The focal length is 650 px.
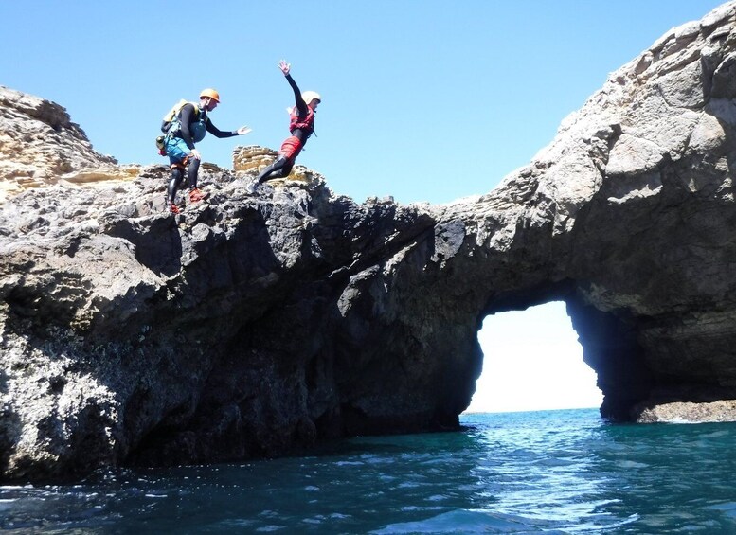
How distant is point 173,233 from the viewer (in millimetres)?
11320

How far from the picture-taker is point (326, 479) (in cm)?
863

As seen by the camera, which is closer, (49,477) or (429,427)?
(49,477)

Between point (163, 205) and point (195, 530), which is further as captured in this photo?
point (163, 205)

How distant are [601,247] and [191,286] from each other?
1269 centimetres

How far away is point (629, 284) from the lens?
20.2 metres

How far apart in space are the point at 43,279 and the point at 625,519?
789 centimetres

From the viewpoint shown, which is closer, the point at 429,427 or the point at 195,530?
the point at 195,530

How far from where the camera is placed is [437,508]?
6500mm

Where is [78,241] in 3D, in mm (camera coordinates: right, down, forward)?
(-4433, -391, 9930)

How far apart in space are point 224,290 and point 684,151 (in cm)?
1226

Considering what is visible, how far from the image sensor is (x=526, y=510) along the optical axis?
6.45m

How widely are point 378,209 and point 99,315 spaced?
8.76 m

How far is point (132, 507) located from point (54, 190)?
7.72 m

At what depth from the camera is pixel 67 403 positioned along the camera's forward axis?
8992mm

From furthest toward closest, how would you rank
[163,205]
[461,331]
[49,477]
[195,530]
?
[461,331], [163,205], [49,477], [195,530]

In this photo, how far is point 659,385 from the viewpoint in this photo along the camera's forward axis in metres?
22.4

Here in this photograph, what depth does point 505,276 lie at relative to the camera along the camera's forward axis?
817 inches

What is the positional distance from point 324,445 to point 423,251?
6771 millimetres

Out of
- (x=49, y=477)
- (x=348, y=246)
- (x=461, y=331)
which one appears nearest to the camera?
(x=49, y=477)

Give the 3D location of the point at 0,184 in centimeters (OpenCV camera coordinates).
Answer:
(-743, -169, 1312)

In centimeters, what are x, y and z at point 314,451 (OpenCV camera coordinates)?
(-114, 396, 1398)

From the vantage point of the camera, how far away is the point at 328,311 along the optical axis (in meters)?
16.5
